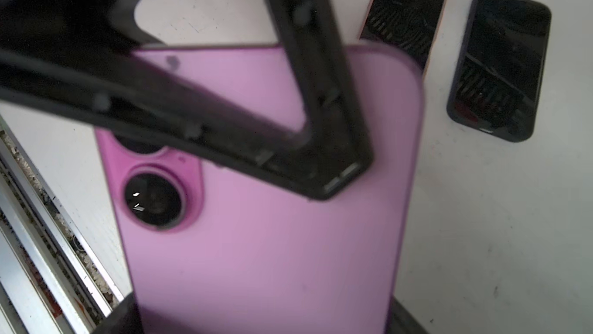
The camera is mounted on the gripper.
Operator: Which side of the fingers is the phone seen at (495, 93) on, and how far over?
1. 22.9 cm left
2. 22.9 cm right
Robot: 2. 22.9 cm right
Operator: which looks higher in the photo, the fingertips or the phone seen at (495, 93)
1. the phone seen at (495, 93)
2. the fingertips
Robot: 1. the phone seen at (495, 93)
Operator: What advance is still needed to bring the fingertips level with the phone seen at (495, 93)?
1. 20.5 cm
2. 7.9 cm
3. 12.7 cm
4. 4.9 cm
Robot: 1. 20.5 cm
